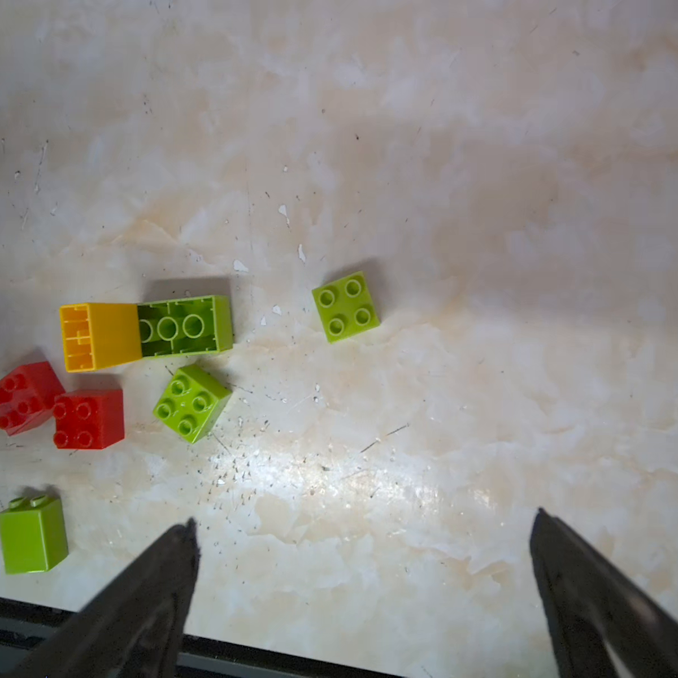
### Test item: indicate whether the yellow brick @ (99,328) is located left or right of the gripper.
Confirmed: left.

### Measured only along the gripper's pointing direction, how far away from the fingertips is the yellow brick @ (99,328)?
4.3 inches ahead.

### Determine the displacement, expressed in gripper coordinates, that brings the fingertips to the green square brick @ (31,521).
Move the gripper 8.6 inches to the left, 5.1 inches down and 4.1 inches forward.

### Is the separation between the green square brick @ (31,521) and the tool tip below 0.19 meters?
No.

